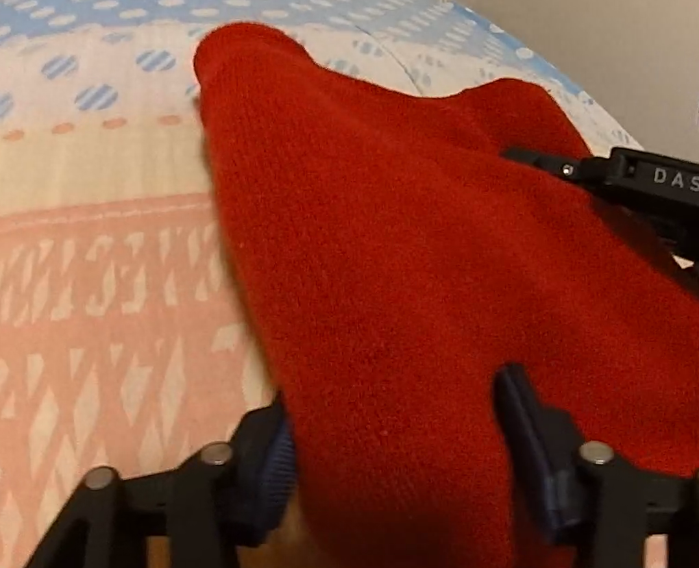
pixel 660,315 camera depth	12.6 cm
less depth (pixel 501,201 vs pixel 547,43)	pixel 501,201
distance pixel 236,481 to pixel 406,18	56.8 cm
